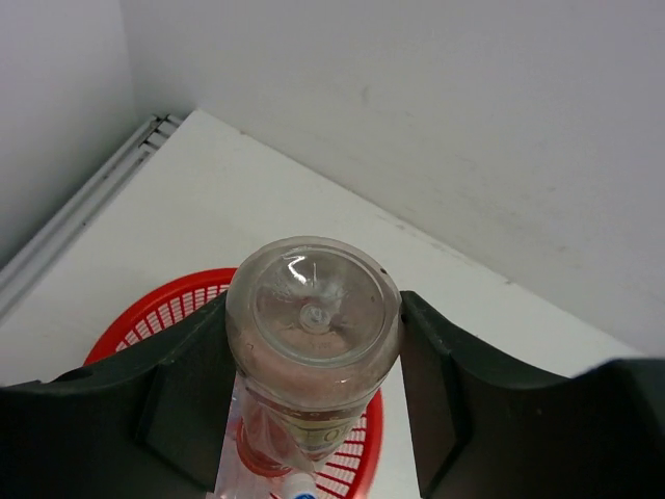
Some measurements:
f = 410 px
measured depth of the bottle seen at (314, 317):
13.1 centimeters
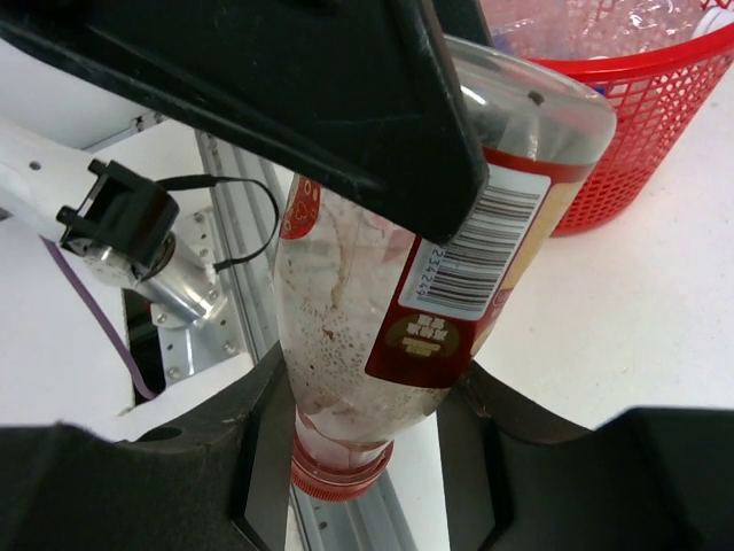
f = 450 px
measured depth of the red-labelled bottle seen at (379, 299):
9.4 centimeters
